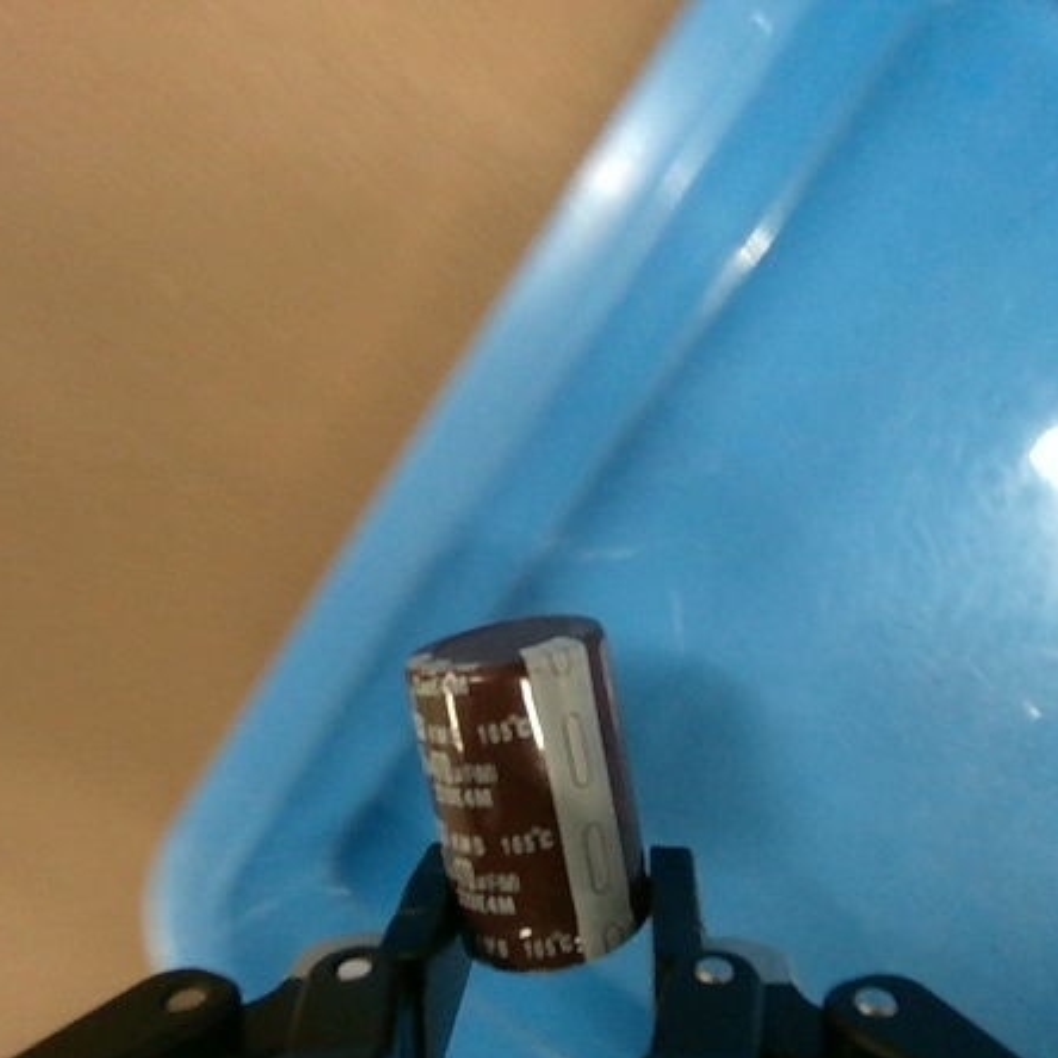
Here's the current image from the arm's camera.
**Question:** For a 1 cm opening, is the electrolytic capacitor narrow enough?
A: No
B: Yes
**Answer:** A

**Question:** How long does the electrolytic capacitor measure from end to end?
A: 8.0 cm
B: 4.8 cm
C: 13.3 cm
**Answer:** B

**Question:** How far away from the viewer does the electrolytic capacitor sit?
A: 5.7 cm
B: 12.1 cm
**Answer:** B

